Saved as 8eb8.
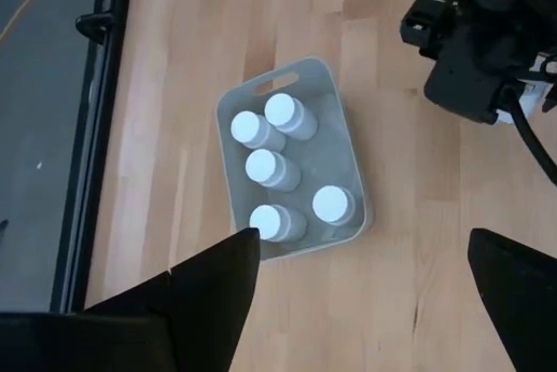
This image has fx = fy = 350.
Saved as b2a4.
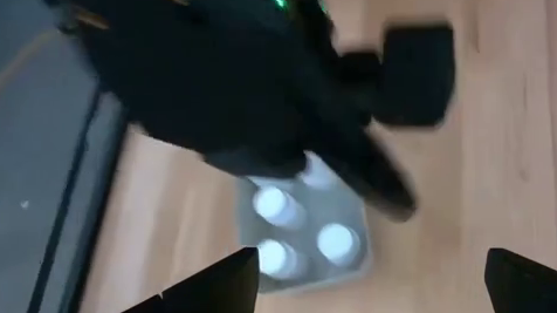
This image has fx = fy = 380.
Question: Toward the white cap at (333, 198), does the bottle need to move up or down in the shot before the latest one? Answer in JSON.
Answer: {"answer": "down"}

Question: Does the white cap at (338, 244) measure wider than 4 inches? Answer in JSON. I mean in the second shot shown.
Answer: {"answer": false}

